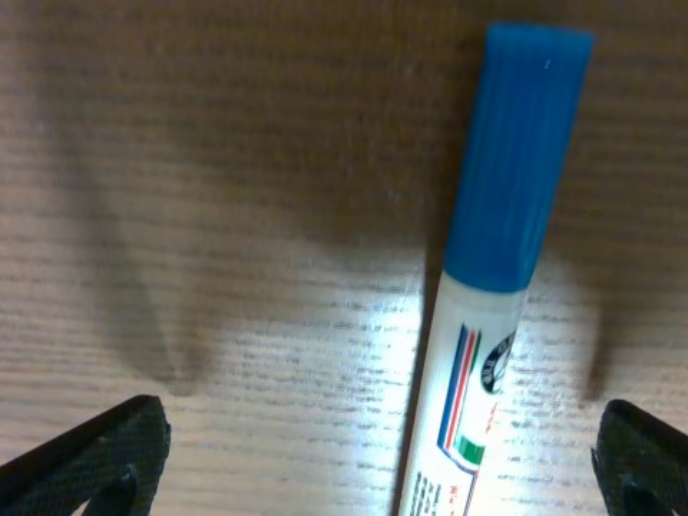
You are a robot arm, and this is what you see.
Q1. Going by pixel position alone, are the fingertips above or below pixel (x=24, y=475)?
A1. In the picture, the fingertips are above pixel (x=24, y=475).

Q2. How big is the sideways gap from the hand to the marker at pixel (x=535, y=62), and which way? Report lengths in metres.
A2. Approximately 0.023 m to the right.

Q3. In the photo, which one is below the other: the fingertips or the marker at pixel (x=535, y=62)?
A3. The fingertips appear below the marker at pixel (x=535, y=62) in the photo.

